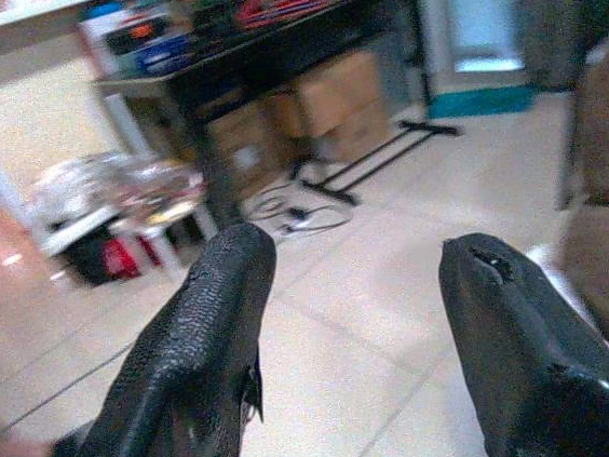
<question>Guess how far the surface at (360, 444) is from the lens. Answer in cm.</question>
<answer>I'd say 94.6 centimetres.</answer>
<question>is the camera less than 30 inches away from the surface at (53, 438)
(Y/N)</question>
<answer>N</answer>
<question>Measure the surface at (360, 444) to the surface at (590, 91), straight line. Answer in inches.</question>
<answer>Looks like 32.6 inches.</answer>
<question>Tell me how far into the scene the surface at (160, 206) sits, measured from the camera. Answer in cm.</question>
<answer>I'd say 147.9 centimetres.</answer>
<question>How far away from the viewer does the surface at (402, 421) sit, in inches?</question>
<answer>Its depth is about 37.7 inches.</answer>
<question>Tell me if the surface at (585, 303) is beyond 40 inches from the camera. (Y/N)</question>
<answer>N</answer>
